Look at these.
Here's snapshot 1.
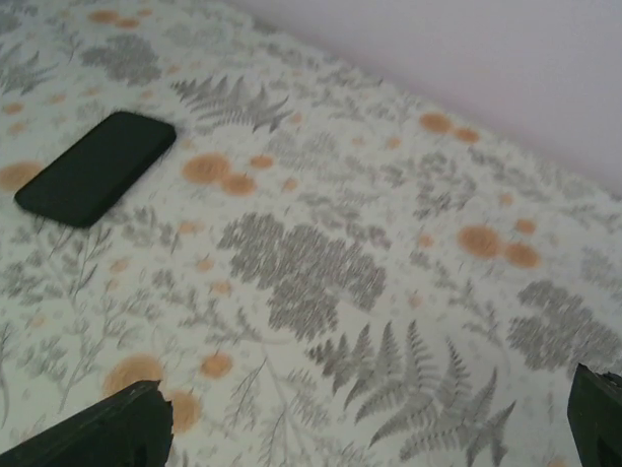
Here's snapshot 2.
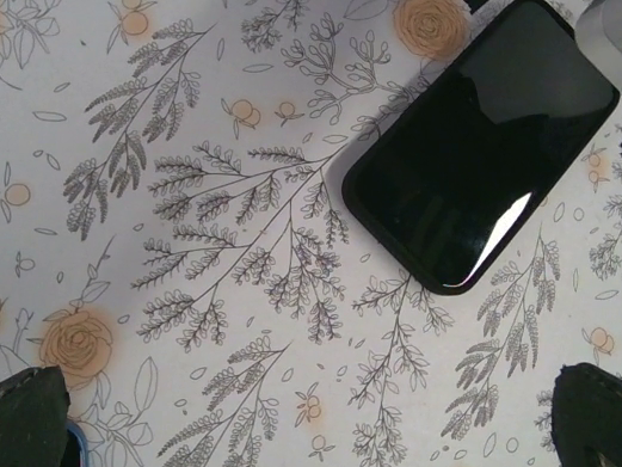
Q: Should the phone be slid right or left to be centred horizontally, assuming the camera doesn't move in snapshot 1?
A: right
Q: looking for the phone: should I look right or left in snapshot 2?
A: right
